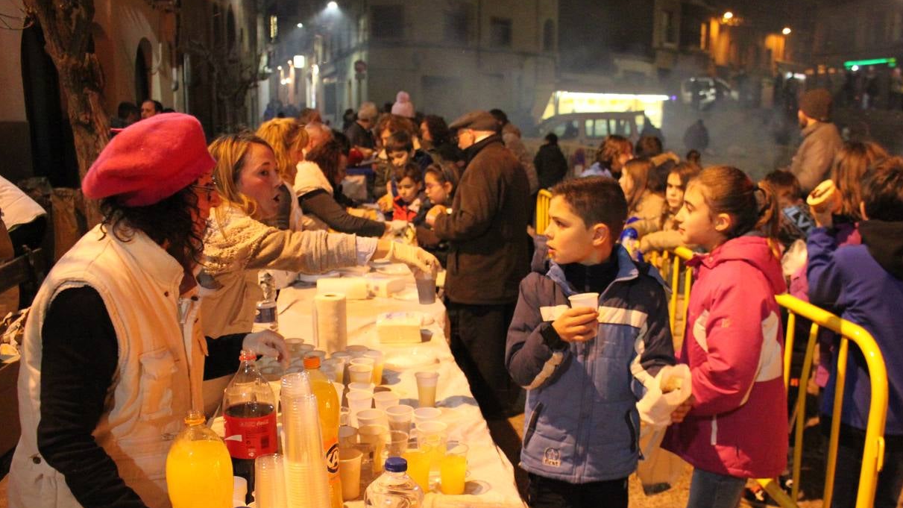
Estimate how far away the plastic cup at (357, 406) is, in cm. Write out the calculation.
Opposite edges: (356, 389), (356, 427)
Actual size: about 13.6 cm
Size in the image = 427 - 389 = 38 px
Focal length: about 770 px
Distance = focal length * actual size / size in the image = 770 * 13.6 / 38 = 275.6 cm
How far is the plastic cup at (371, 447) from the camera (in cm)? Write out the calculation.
Opposite edges: (372, 423), (375, 477)
Actual size: about 17.1 cm
Size in the image = sqrt((375 - 372)^2 + (477 - 423)^2) = 54 px
Distance = focal length * actual size / size in the image = 770 * 17.1 / 54 = 243.8 cm
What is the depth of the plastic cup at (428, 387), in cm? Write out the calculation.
Opposite edges: (426, 371), (426, 407)
Actual size: about 14.5 cm
Size in the image = 407 - 371 = 36 px
Distance = focal length * actual size / size in the image = 770 * 14.5 / 36 = 310.1 cm
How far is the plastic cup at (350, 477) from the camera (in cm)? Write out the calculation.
Opposite edges: (350, 447), (350, 500)
Actual size: about 16.0 cm
Size in the image = 500 - 447 = 53 px
Distance = focal length * actual size / size in the image = 770 * 16.0 / 53 = 232.5 cm
